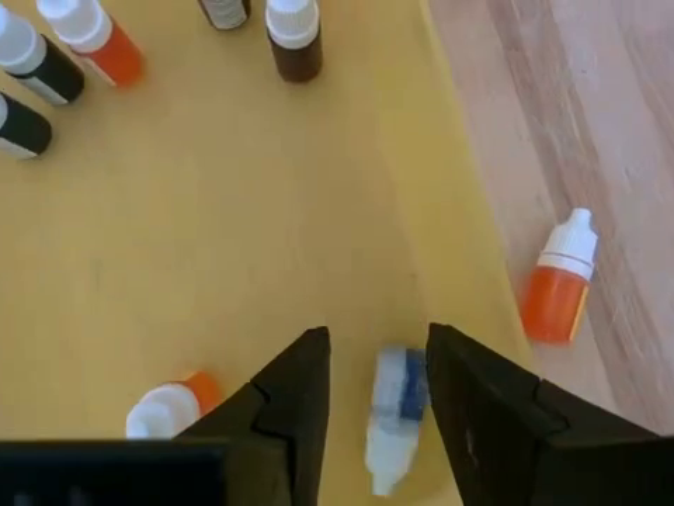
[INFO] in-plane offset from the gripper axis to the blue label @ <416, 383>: 1.7 cm to the right, 3.1 cm down.
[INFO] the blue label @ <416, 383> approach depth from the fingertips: 2.6 cm.
